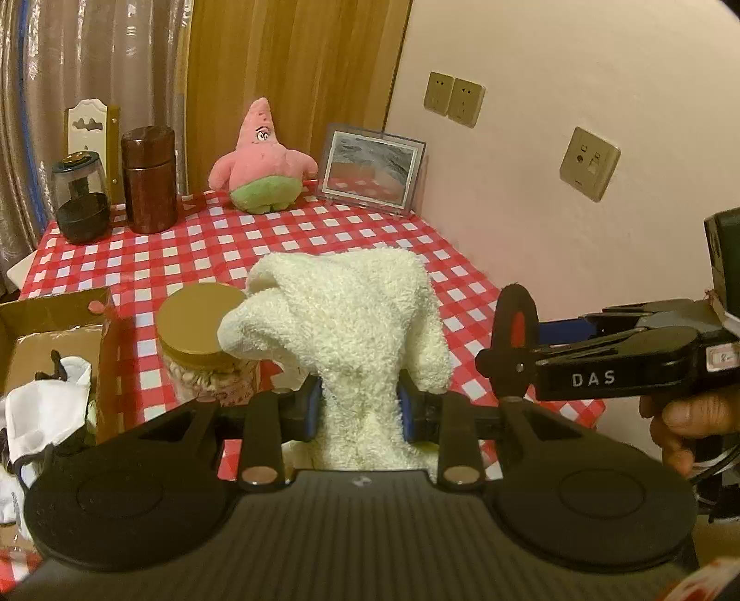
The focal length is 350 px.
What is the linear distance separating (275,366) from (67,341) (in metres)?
0.315

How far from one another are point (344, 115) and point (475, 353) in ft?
2.127

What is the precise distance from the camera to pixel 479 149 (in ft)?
1.975

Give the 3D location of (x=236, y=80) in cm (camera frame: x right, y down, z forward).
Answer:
(-26.9, -45.6, 60.5)

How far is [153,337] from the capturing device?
40.7 cm

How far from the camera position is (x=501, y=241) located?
607 mm

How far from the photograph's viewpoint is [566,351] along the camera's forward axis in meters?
0.148

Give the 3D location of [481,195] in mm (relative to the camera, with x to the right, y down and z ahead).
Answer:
(235, -190, 627)

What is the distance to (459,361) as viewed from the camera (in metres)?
0.469

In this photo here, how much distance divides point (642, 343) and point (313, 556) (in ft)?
0.510

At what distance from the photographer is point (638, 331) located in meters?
0.131

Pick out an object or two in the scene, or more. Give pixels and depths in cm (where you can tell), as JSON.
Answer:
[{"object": "dark jar", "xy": [148, 180], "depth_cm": 52.4}, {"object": "cream terry towel", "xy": [342, 314], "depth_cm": 12.8}, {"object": "gold-lidded jar", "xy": [203, 341], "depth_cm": 26.1}, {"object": "cardboard box", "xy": [55, 324]}, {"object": "pink starfish plush", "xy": [261, 162], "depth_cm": 62.0}, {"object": "glass grinder", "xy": [80, 199]}]

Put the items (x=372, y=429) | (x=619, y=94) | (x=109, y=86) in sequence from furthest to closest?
(x=109, y=86) > (x=619, y=94) > (x=372, y=429)

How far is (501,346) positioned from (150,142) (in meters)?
0.622

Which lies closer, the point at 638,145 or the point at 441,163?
the point at 638,145

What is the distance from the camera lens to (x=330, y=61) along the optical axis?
0.670m

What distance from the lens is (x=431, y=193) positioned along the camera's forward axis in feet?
2.484

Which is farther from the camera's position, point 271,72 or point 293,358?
point 271,72
